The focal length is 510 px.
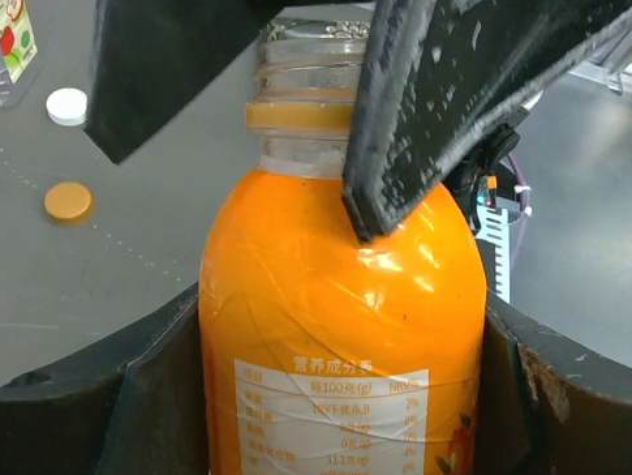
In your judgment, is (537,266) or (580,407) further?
(537,266)

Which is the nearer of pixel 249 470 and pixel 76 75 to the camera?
pixel 249 470

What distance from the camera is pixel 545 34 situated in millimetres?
97

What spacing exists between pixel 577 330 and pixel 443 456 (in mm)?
482

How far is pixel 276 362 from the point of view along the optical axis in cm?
8.9

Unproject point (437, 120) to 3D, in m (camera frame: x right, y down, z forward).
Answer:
(0.019, -0.018, 0.078)

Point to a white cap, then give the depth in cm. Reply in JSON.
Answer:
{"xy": [67, 105], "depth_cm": 51.1}

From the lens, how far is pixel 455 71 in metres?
0.078

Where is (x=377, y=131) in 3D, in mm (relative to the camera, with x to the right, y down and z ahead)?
(9, -15, 72)

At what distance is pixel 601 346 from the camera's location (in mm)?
505

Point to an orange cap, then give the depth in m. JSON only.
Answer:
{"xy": [68, 202], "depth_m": 0.459}

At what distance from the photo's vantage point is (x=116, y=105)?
5.15 inches

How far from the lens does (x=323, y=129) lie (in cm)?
9.1

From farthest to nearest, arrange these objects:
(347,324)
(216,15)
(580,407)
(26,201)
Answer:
(26,201), (216,15), (347,324), (580,407)

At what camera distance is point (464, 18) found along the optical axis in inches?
3.01

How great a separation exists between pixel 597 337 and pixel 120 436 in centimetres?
53.9

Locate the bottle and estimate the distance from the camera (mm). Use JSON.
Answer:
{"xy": [343, 336], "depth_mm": 85}

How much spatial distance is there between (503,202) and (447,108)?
1.736ft

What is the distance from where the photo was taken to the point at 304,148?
0.308 ft

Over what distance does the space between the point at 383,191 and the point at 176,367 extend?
57 millimetres
